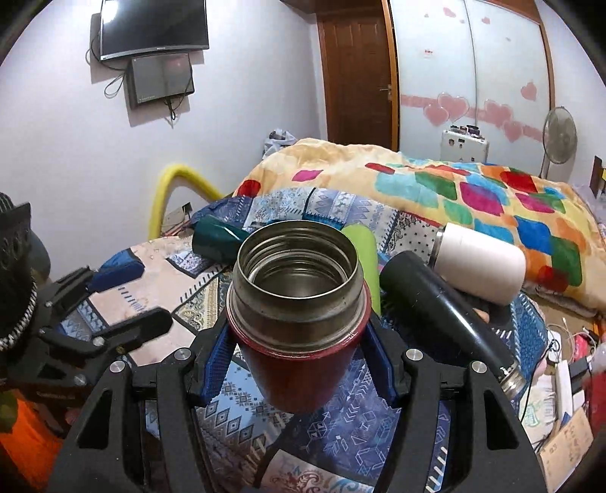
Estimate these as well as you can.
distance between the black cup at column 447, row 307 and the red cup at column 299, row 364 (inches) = 6.7
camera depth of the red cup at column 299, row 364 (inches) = 3.3
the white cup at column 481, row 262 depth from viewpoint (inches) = 8.5
